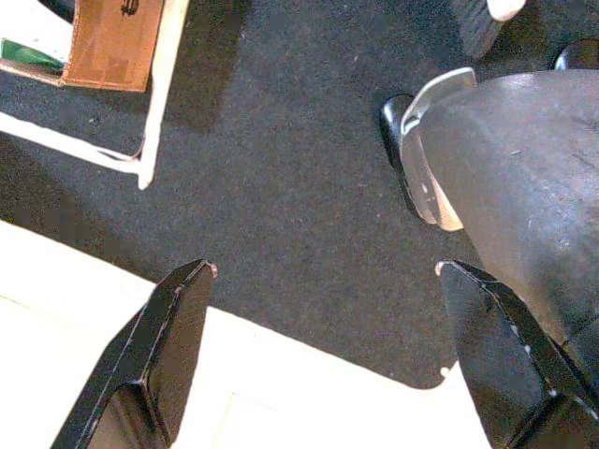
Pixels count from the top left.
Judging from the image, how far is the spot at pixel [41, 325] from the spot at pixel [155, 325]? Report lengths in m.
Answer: approximately 0.86 meters
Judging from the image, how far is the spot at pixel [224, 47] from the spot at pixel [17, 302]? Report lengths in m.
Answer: approximately 0.64 meters
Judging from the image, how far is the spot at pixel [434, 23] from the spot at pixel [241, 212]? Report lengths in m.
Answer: approximately 0.41 meters
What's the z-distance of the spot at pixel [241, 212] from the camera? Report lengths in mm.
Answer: approximately 654 millimeters
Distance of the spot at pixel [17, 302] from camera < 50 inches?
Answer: yes
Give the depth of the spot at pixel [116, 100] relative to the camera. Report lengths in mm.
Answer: approximately 618 millimeters
